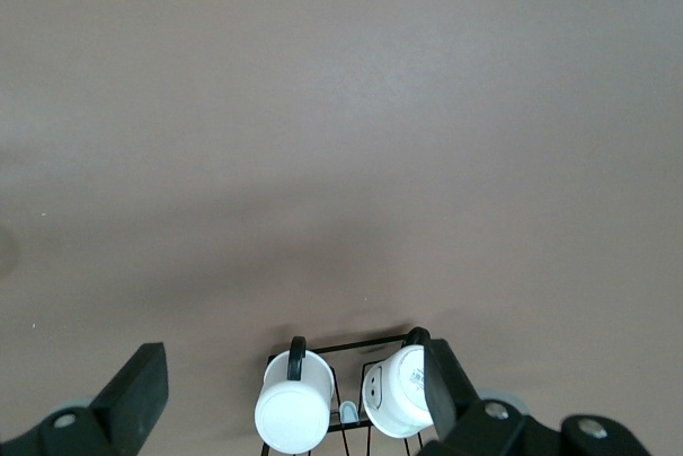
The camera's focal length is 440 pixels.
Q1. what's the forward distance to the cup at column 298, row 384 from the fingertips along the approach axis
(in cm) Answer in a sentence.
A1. The forward offset of the cup at column 298, row 384 from the gripper's fingertips along the approach axis is 32.6 cm.

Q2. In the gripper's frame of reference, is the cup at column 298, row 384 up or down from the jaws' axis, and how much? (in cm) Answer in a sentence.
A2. The gripper's vertical error to the cup at column 298, row 384, expressed in its own frame, is 20.9 cm down.

